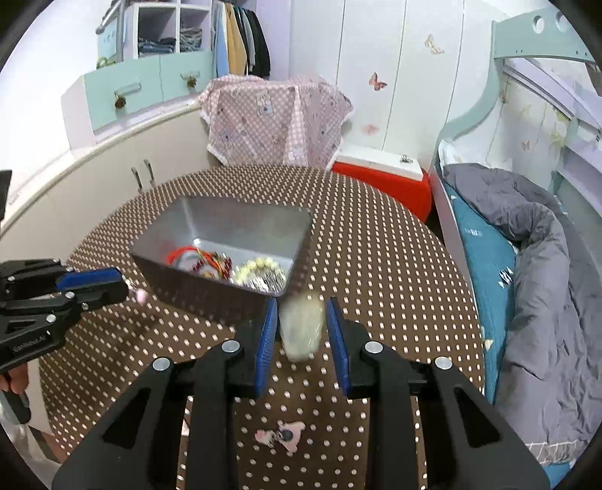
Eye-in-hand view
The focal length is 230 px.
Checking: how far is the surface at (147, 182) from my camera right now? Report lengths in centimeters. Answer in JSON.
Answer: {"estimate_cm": 75.7}
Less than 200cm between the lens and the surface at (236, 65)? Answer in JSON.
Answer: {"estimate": true}
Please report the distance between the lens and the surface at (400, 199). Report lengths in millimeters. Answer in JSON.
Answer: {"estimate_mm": 1338}
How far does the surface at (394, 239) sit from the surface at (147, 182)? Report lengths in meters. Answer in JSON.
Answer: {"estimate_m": 0.901}
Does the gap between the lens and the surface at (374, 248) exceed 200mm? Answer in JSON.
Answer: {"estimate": true}
